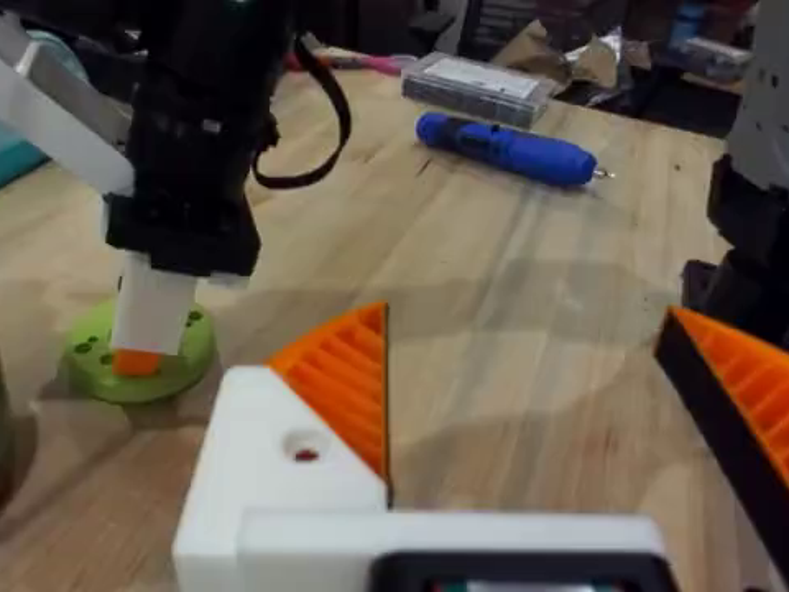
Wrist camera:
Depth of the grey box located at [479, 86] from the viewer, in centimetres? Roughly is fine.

About 80 centimetres

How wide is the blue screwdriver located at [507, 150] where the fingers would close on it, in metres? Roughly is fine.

About 0.04 metres

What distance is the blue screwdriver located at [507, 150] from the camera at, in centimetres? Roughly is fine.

About 66 centimetres

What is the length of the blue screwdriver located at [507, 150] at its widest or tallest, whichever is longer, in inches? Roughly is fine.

About 8 inches

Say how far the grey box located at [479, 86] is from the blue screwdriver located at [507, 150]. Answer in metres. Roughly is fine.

About 0.18 metres

